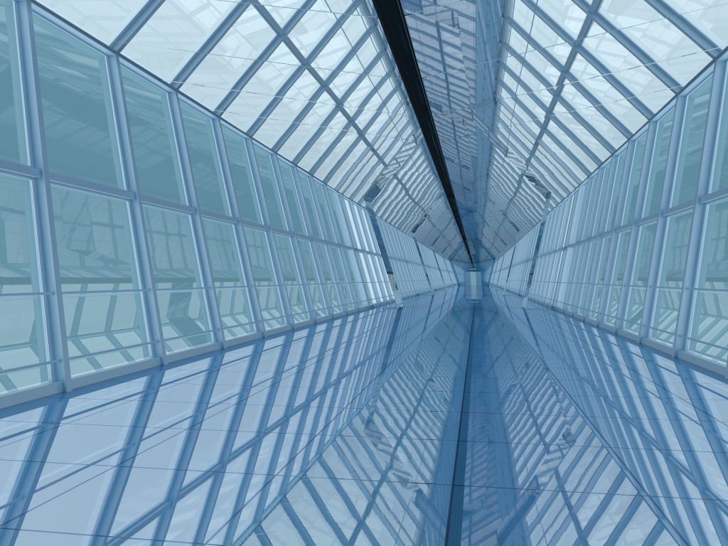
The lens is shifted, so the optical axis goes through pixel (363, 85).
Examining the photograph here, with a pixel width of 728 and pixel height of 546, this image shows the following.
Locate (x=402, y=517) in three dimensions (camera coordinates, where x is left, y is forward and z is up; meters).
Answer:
(-0.18, 2.85, -2.05)

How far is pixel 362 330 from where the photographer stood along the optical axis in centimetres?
1323

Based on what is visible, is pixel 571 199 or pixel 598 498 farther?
pixel 571 199

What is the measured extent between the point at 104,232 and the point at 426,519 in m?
38.8

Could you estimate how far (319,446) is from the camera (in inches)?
160

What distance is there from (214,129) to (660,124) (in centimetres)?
2401

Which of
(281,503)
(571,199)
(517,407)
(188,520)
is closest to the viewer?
(188,520)

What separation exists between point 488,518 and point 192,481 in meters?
1.64

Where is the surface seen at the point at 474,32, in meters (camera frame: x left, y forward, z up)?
(-1.23, 6.71, 0.59)

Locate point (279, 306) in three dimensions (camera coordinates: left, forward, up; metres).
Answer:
(3.98, 28.23, -10.35)

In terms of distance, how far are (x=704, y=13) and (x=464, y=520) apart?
6816 millimetres

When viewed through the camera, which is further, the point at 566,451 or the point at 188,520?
the point at 566,451

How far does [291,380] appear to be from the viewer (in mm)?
6681

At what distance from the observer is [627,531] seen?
2690 millimetres

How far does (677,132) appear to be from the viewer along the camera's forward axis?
11.5 meters

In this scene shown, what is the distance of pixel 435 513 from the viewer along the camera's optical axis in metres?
2.90

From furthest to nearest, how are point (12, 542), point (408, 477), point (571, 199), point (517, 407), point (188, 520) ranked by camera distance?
point (571, 199), point (517, 407), point (408, 477), point (188, 520), point (12, 542)

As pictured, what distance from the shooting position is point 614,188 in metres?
28.7

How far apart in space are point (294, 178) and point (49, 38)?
36.5m

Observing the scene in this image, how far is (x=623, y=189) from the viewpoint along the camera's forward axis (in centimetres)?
1508

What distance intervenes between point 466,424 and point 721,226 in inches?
962

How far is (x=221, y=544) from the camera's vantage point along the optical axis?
8.39 ft

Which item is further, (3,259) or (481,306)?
(3,259)
